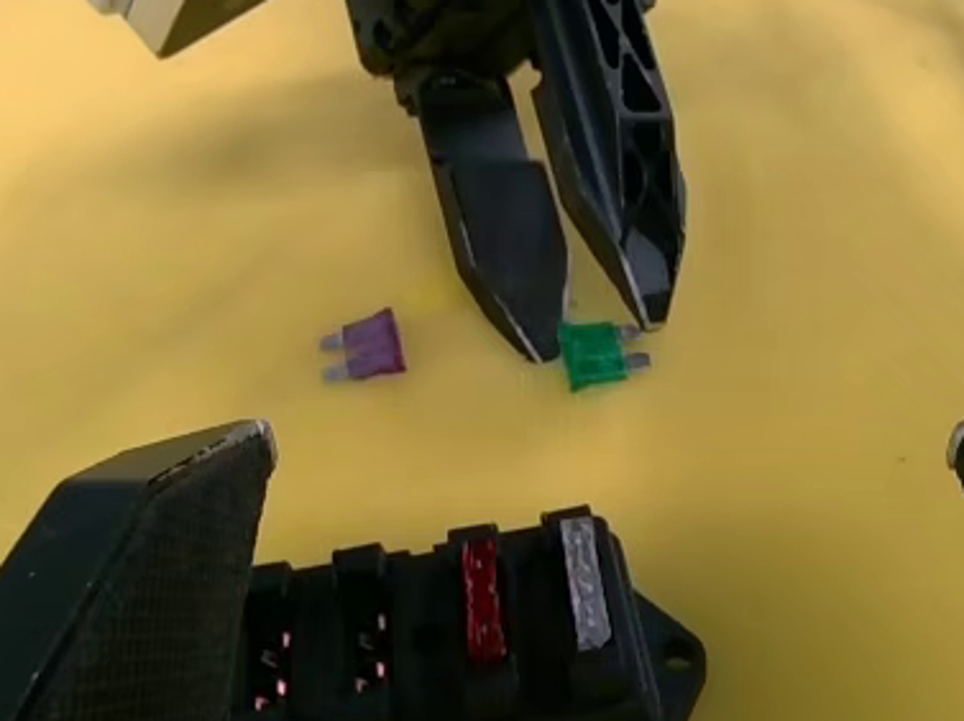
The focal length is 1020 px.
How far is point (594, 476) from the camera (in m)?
0.197
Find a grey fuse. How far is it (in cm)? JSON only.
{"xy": [581, 579], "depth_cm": 14.7}
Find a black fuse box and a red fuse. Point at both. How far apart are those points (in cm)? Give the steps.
Black fuse box: at (451, 709), depth ≈ 14.2 cm
Red fuse: at (484, 596), depth ≈ 14.7 cm
Gap in the image plane ≈ 1.5 cm
Depth gap = 14.7 - 14.2 = 0.5 cm
Straight-line distance = √(gap in the image plane² + depth gap²) = √(1.5² + 0.5²) = 1.6 cm
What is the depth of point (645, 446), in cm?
19.9
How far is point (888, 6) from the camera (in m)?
0.299
